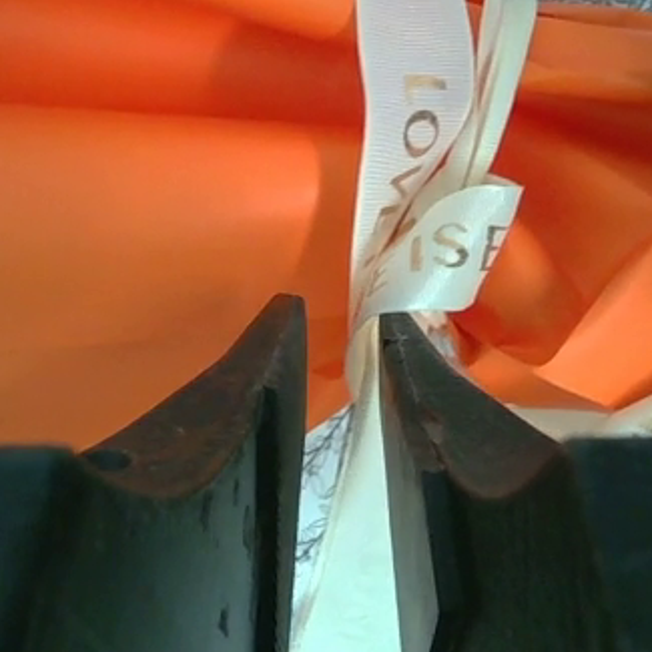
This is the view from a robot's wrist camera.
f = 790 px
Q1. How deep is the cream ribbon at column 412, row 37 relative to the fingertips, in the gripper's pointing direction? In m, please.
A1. Around 0.045 metres

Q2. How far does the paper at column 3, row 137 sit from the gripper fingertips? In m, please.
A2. Around 0.073 metres

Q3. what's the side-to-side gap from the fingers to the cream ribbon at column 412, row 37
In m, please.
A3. 0.014 metres to the right

